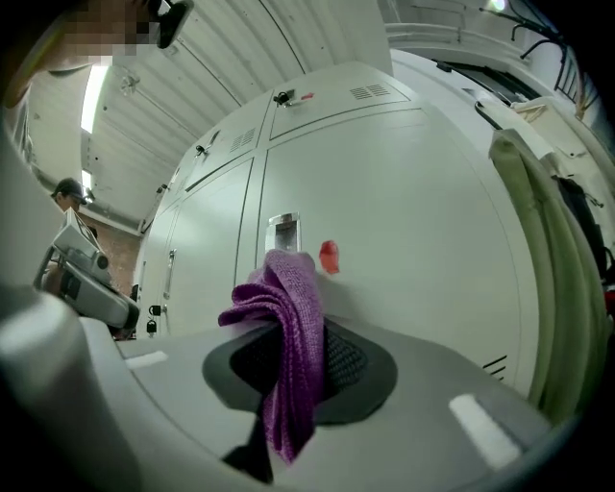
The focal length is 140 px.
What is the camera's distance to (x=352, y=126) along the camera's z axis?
0.574 feet

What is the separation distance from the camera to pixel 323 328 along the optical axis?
0.085 metres

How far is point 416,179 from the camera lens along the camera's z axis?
12.0 centimetres

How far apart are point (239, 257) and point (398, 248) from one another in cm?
17.4

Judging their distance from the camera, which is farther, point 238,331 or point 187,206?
point 187,206

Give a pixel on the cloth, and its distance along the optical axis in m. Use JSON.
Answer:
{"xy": [285, 289], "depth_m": 0.092}

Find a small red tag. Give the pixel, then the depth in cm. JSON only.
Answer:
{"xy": [329, 256], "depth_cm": 13.2}

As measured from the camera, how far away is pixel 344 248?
0.423 ft

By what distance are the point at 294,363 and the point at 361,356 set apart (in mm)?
47

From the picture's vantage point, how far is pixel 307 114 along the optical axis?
8.98 inches

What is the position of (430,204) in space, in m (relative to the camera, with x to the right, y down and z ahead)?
(0.117, -0.036, 0.109)

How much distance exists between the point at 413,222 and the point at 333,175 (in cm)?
9.9

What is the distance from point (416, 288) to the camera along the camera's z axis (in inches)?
3.79

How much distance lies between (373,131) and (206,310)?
0.341 metres

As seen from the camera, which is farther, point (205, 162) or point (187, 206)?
point (205, 162)

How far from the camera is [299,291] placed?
0.292 feet

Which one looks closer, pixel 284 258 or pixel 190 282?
pixel 284 258

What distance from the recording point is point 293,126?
0.228 metres

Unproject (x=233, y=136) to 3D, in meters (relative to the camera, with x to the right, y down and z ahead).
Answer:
(-0.201, -0.294, 0.328)
